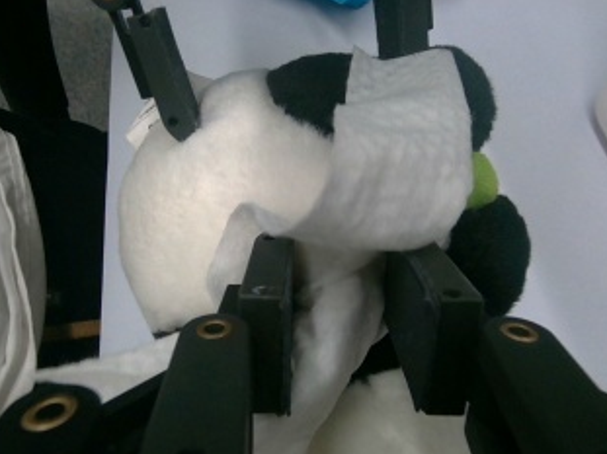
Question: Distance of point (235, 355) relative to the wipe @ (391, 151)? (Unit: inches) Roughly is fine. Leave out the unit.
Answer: 2

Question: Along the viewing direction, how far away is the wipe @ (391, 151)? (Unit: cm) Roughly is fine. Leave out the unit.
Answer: 8

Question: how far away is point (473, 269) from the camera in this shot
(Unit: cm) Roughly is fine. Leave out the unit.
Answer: 11

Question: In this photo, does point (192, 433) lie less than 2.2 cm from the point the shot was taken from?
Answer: no

